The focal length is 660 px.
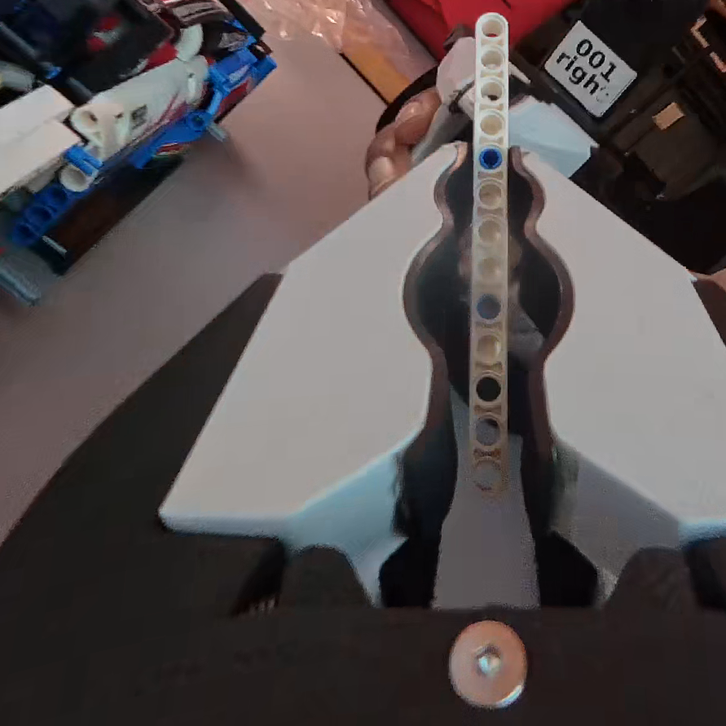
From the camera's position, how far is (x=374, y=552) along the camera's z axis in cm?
7.9

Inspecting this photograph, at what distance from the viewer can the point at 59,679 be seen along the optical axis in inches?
2.58

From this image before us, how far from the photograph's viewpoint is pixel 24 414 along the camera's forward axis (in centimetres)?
18.3

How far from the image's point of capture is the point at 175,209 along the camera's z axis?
27.8 cm

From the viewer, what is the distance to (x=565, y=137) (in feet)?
0.67

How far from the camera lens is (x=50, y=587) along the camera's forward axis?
0.07 m

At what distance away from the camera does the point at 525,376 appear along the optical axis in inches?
14.93

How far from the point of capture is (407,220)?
106mm

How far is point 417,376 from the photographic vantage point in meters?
0.08
